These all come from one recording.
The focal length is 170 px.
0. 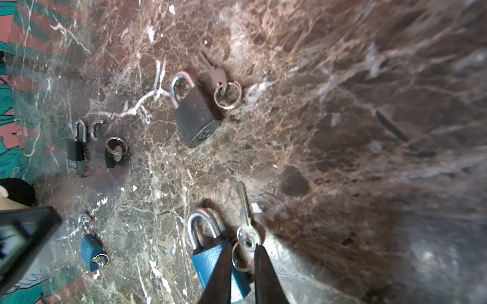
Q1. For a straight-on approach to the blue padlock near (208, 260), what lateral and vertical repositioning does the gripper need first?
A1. 0.9 inches left and 1.0 inches down, roughly.

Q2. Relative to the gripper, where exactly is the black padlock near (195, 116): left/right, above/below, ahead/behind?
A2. 1.2 inches left, 2.3 inches up and 2.1 inches forward to get there.

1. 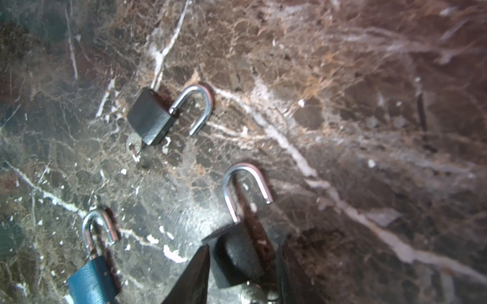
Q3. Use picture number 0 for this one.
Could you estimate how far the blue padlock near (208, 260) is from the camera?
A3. 4.6 inches.

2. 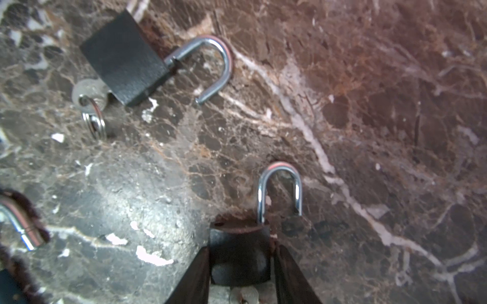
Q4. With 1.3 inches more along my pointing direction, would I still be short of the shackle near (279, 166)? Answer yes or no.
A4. No.

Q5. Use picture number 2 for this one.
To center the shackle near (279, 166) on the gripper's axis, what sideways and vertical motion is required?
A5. You'd go 0.9 inches right and 1.6 inches up.

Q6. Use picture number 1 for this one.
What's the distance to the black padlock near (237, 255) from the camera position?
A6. Roughly 3.8 inches.

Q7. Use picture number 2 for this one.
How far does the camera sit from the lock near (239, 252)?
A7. About 3.4 inches from the camera.

